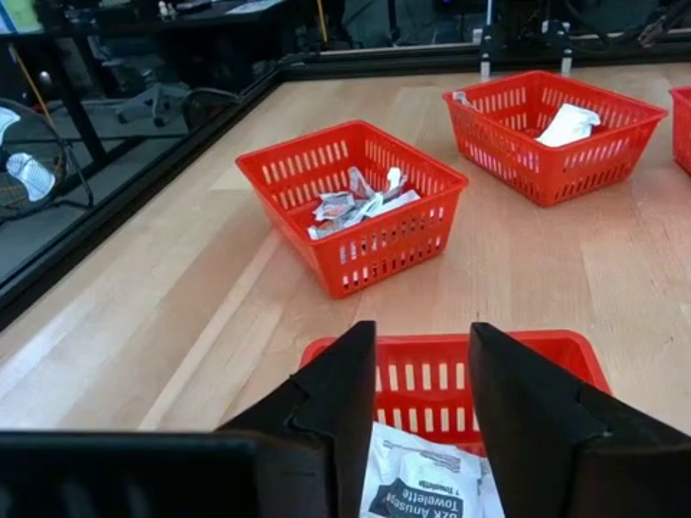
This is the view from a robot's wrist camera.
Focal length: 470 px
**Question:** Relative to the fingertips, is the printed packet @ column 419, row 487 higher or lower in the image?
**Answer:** lower

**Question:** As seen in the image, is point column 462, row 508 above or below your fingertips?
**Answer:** below

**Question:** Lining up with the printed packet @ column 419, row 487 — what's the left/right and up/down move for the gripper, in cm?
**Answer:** right: 0.6 centimetres / down: 8.5 centimetres

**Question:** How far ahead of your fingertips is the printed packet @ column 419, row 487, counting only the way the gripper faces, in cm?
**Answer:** 4.1 centimetres

